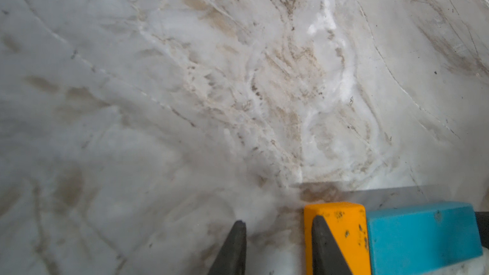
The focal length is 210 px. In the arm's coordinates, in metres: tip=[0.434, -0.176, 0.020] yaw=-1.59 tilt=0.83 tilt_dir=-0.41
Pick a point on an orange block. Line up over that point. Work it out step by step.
Orange block: at (346, 229)
Going straight down, the gripper lands at: (264, 227)
Offset right in the image ≈ 0.036 m
Offset up in the image ≈ 0.000 m
Image right, in the arm's axes = (cos(yaw), sin(yaw)) = (cos(-1.59), sin(-1.59)) = (-0.019, -1.000)
Image up, in the arm's axes = (-sin(yaw), cos(yaw)) = (1.000, -0.019)
Move = offset right × image right + offset up × image up = 0.036 × (-0.019, -1.000) + 0.000 × (1.000, -0.019) = (-0.001, -0.036) m
Goal = tip + move = (0.434, -0.176) + (-0.001, -0.036) = (0.433, -0.212) m
Distance to move = √((-0.001)² + (-0.036)²) = 0.036 m
Already lined up (within 0.02 m)? 0.036 ≥ 0.02, so no
